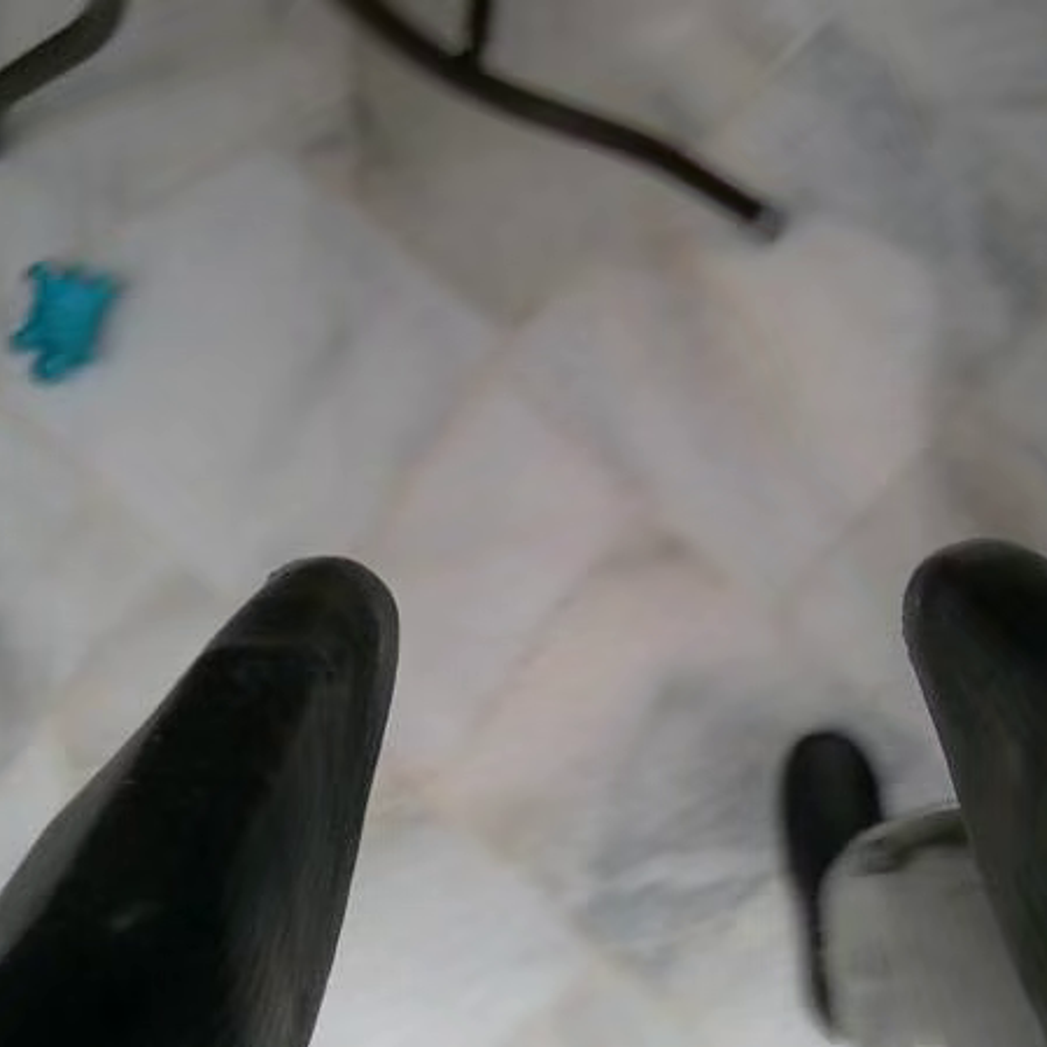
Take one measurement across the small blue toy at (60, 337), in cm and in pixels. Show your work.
True span ≈ 9.7 cm
Edges: (50, 384), (77, 265)
Span in pixels = √((77 - 50)² + (384 - 265)²) = 122 px
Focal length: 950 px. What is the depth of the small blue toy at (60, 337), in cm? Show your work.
Depth = focal length · true span / span in pixels = 950 · 9.7 / 122 = 75.5 cm
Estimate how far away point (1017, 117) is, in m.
0.742
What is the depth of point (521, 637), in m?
0.642
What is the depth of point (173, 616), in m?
0.676
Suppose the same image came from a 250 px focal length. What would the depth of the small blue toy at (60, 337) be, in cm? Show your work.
Depth = focal length · true span / span in pixels = 250 · 9.7 / 122 = 19.9 cm
